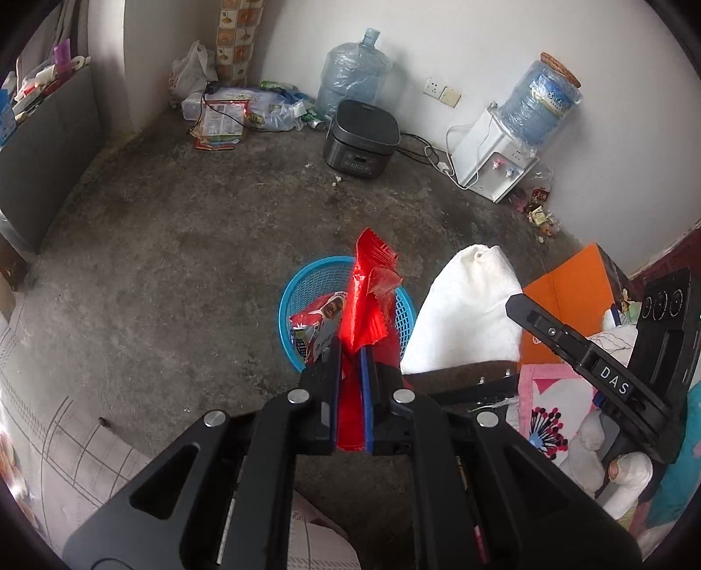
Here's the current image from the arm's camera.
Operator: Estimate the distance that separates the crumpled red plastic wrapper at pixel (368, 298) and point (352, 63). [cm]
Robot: It's about 106.1 centimetres.
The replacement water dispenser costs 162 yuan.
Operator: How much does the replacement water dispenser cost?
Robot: 162 yuan
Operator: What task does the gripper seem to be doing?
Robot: Putting trash in a basket
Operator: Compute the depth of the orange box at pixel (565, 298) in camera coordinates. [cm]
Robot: Close to 67.0 centimetres.
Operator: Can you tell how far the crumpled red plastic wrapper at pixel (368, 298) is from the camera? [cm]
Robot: 11.7 centimetres or so.
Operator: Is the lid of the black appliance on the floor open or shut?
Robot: The lid is shut.
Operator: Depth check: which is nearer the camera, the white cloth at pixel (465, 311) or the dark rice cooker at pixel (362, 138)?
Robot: The white cloth is in front.
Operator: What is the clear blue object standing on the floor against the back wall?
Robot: It is a large plastic water bottle.
